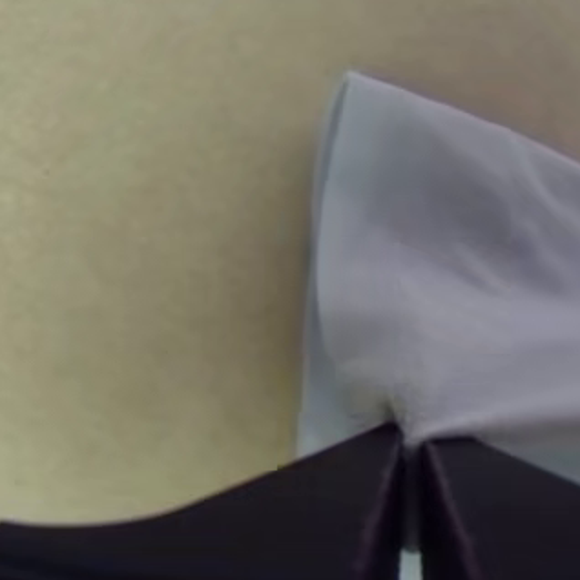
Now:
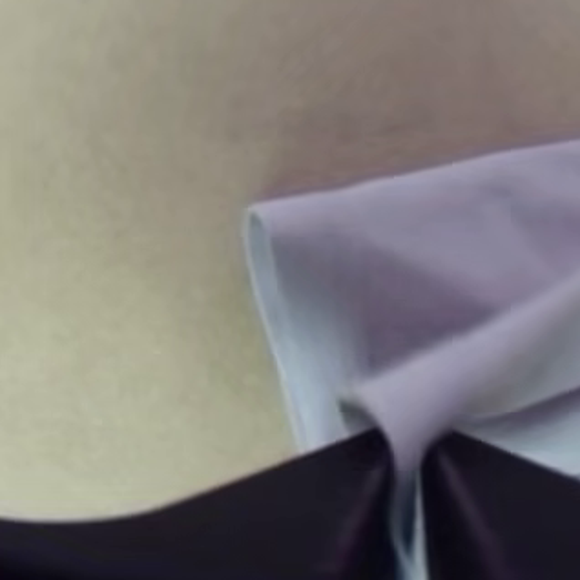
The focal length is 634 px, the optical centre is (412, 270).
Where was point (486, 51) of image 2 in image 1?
[549, 107]
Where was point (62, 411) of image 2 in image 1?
[112, 217]
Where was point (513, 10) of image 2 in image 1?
[578, 88]
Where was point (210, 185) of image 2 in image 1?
[311, 105]
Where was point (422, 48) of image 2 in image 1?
[502, 85]
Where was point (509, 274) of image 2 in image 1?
[525, 268]
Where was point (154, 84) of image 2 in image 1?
[292, 21]
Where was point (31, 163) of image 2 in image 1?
[174, 30]
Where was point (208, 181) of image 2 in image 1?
[311, 102]
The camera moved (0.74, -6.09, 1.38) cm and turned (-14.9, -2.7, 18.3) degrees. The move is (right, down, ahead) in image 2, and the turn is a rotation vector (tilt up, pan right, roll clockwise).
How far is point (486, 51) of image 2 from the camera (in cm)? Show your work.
In image 1: (549, 107)
Lens distortion: too large to triangulate
Depth ≈ 17.9 cm
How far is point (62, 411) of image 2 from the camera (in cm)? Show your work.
In image 1: (112, 217)
Lens distortion: too large to triangulate
Depth ≈ 13.1 cm
